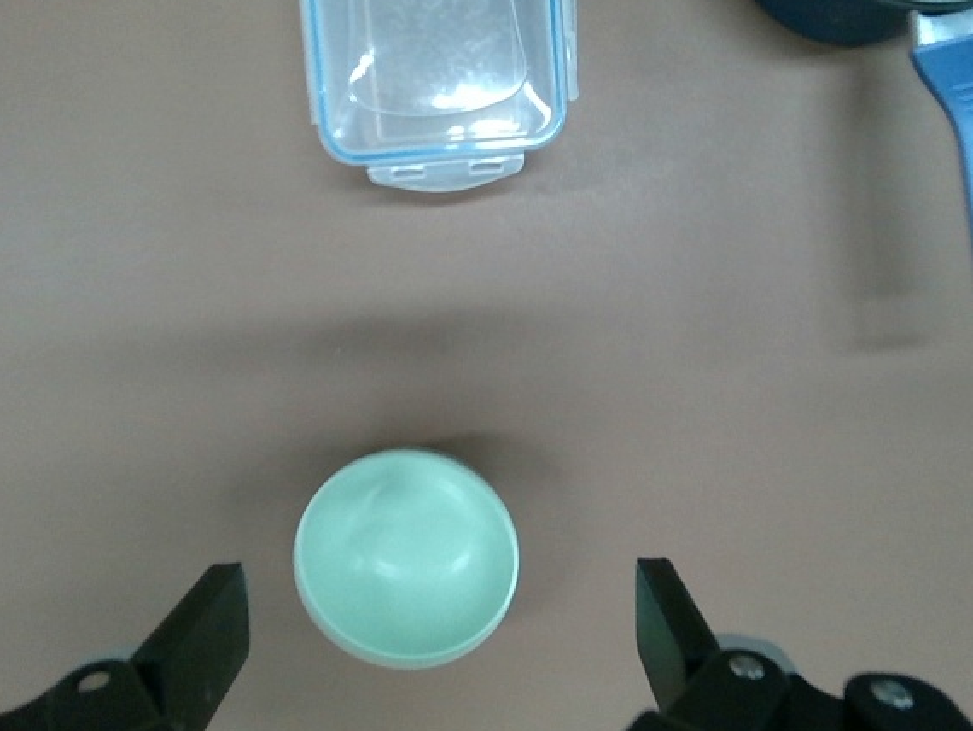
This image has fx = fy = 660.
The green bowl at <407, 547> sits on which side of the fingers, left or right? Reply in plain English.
The green bowl at <407, 547> lies to the gripper's left.

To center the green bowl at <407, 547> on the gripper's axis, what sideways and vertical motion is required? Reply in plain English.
The sideways and vertical offset from the gripper's axis to the green bowl at <407, 547> is 3.8 cm to the left and 11.2 cm down.

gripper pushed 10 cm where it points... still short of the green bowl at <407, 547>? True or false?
True

